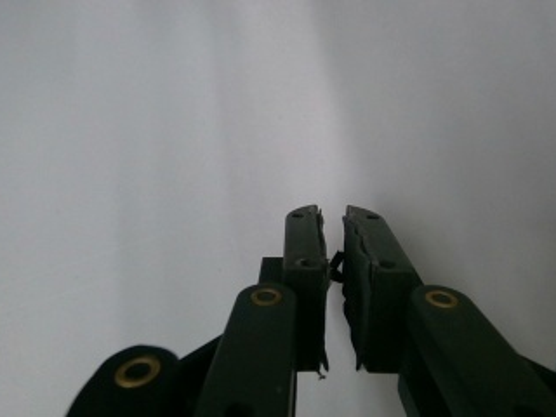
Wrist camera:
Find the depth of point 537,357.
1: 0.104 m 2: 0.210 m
1
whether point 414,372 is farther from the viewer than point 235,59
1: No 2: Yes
1
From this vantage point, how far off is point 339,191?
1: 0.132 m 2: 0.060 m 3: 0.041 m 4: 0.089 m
1
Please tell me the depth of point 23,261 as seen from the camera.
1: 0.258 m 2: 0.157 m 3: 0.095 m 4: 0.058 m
2
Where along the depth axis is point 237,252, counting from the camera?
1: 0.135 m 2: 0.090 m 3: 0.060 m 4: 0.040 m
1
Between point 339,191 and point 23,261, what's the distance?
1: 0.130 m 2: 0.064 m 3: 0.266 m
1
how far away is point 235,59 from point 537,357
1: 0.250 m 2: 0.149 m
2
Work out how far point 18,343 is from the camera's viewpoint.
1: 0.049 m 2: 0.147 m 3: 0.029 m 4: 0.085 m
2
